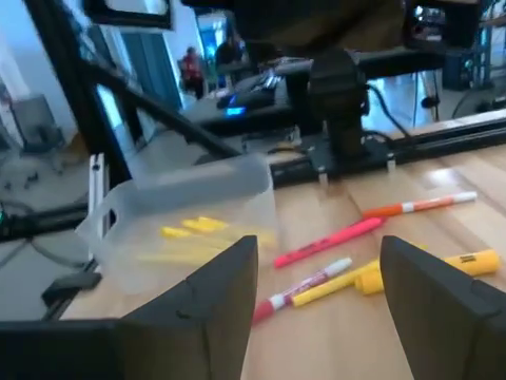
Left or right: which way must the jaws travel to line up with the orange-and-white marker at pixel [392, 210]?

right

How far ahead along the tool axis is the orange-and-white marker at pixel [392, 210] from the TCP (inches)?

10.7

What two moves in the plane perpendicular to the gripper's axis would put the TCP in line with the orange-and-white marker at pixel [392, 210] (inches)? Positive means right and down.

[4.3, 4.2]

